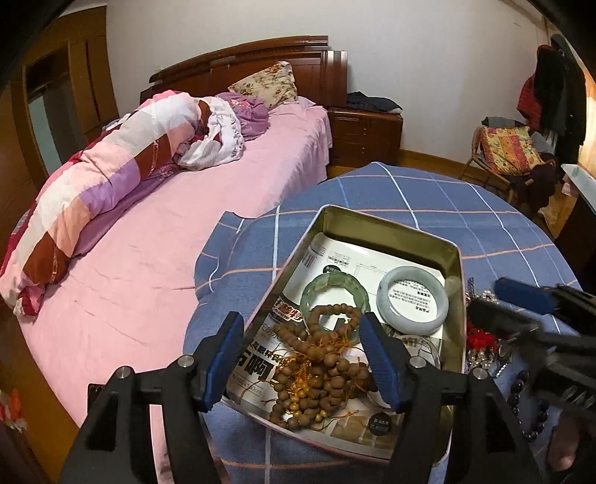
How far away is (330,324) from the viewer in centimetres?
18.4

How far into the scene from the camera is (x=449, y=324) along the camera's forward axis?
160 millimetres

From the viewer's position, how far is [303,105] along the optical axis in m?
1.316

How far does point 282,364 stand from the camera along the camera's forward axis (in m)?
0.146

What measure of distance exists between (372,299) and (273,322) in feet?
0.302

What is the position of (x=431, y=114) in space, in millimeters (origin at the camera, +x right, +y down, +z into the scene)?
(1129, -1225, 1452)

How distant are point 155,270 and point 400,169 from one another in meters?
0.534

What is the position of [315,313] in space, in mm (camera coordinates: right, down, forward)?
(12, 45, 179)

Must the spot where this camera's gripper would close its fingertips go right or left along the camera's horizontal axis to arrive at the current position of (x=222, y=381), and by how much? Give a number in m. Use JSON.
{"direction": "left", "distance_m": 0.030}

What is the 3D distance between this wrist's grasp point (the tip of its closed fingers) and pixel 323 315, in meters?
0.062

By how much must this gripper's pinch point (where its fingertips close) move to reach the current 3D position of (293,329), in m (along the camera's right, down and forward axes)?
(-0.005, 0.019, 0.034)

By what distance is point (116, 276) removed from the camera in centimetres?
41.8

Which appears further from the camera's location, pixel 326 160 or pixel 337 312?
pixel 326 160

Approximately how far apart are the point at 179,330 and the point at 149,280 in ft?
0.512

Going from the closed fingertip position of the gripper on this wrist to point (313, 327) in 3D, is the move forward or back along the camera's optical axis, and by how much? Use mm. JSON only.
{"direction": "forward", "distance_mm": 35}

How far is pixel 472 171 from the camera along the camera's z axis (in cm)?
143.9

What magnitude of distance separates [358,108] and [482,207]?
4.843 ft

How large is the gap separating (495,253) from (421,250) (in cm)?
14.8

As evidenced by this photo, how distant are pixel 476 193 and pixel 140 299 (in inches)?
27.10

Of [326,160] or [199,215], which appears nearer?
[199,215]

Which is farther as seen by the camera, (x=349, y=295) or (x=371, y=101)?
(x=371, y=101)

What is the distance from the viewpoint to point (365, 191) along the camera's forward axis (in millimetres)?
314

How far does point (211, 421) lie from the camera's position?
130mm

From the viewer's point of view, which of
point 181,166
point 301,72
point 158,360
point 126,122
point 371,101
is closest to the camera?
point 158,360

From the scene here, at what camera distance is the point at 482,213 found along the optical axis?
11.34 inches

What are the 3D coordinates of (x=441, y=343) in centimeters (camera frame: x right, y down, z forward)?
(12.3, 7.6, 16.3)

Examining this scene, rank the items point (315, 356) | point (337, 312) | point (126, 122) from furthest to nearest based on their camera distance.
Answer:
1. point (126, 122)
2. point (337, 312)
3. point (315, 356)
